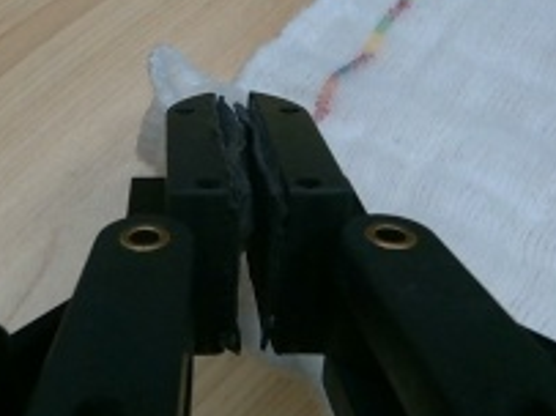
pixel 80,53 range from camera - 19 cm
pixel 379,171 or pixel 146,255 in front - pixel 146,255
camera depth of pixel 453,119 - 20 cm
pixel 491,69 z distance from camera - 21 cm
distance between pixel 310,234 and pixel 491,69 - 15 cm
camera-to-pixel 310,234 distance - 8 cm
